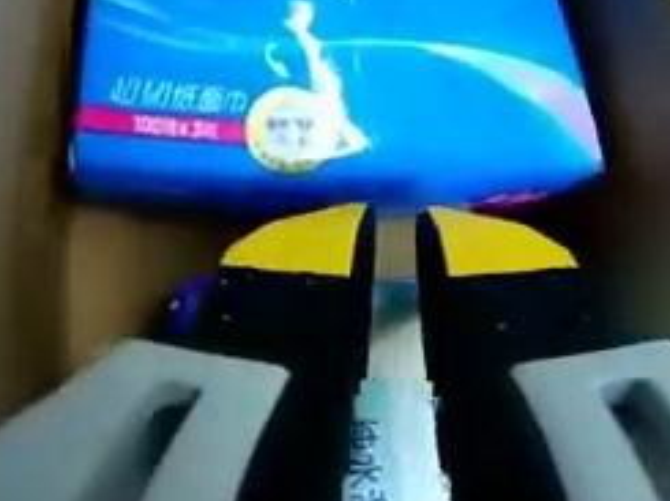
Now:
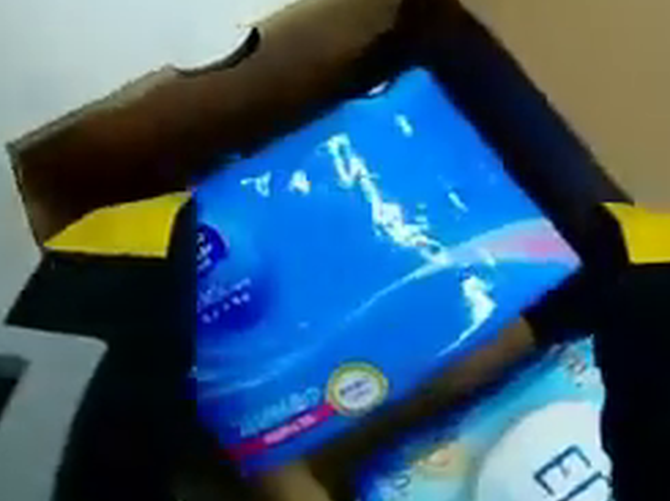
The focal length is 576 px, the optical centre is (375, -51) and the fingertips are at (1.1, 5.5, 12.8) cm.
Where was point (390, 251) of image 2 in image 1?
[422, 10]
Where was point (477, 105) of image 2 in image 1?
out of view
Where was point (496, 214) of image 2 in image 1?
[544, 53]
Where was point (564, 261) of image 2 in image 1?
[589, 152]
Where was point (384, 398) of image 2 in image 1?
[319, 168]
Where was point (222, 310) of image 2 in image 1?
out of view
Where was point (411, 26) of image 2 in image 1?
out of view
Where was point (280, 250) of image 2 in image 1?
out of view
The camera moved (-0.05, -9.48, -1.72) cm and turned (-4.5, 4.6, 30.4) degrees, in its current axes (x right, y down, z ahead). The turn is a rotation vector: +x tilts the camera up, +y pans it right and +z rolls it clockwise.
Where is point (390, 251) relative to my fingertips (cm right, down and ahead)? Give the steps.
Same point in image 1: (422, 10)
Lens distortion: too large to triangulate
Estimated depth ≈ 16.1 cm
Right of the camera ≈ 0.5 cm
Down from the camera ≈ 9.4 cm
Offset = (right, down, depth) − fingertips = (0.5, 9.4, 16.1) − (1.1, 5.5, 12.8) = (-0.6, 3.9, 3.3) cm
Between the fingers? no
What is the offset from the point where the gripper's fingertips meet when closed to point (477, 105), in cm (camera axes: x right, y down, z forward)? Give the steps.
Same point in image 1: out of view, so can't triangulate
Estimated depth ≈ 20.1 cm
Right of the camera ≈ 3.7 cm
Down from the camera ≈ 5.7 cm
Offset = (right, down, depth) − fingertips = (3.7, 5.7, 20.1) − (1.1, 5.5, 12.8) = (2.6, 0.2, 7.3) cm
Between the fingers? no
